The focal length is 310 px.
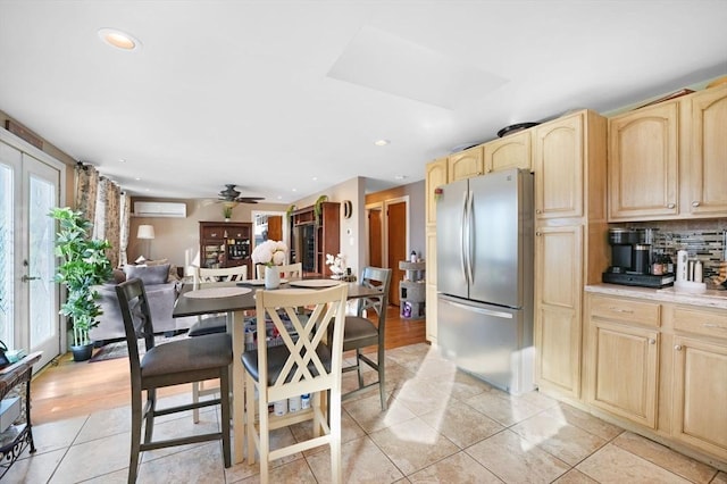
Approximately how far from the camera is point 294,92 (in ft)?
7.27

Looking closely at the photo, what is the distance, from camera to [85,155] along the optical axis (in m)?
3.68

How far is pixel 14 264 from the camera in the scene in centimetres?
262

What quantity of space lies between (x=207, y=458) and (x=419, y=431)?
50.7 inches

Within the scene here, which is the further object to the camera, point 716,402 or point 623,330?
point 623,330

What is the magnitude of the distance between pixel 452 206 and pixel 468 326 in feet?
3.73

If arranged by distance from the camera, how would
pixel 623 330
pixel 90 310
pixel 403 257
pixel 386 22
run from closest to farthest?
pixel 386 22
pixel 623 330
pixel 90 310
pixel 403 257

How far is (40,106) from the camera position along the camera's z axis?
2.38 m

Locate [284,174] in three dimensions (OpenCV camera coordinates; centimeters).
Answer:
(-127, -109, 496)

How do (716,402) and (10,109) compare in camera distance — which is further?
(10,109)

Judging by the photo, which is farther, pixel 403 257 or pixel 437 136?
pixel 403 257

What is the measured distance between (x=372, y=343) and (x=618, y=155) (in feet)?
7.39

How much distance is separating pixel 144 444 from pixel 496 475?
1.83 m

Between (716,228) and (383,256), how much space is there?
4769mm

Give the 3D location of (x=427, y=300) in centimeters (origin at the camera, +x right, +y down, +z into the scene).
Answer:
(76, 70, 366)

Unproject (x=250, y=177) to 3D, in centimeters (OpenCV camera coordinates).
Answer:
(-191, -108, 519)

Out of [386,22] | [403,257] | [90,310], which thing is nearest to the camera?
[386,22]

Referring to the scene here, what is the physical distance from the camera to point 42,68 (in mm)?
1871

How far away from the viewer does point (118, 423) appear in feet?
6.87

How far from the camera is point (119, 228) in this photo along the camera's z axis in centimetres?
567

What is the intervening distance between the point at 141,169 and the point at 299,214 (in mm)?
3172

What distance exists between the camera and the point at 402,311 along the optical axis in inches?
207

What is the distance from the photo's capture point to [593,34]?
1589 mm
